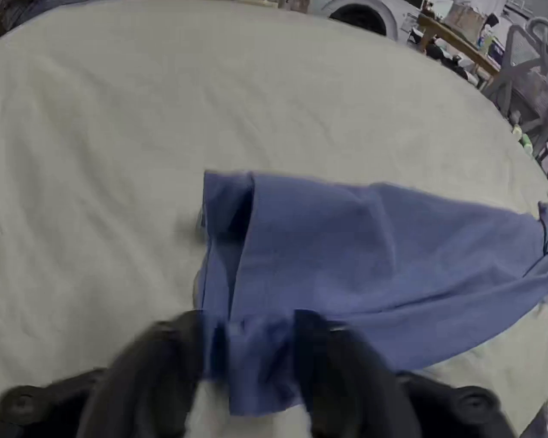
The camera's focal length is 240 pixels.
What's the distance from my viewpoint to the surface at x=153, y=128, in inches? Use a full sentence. From the viewpoint of this photo, the surface at x=153, y=128 is 7.3 in away.
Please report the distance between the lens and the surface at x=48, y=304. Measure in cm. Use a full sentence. The surface at x=48, y=304 has a depth from the camera of 9.8 cm.
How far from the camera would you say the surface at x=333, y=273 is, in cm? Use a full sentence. The surface at x=333, y=273 lies at roughly 15.7 cm from the camera.
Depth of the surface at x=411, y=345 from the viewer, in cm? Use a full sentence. Seen from the camera, the surface at x=411, y=345 lies at a depth of 14.7 cm.
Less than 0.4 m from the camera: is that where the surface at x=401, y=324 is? yep
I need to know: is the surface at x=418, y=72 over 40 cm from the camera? yep
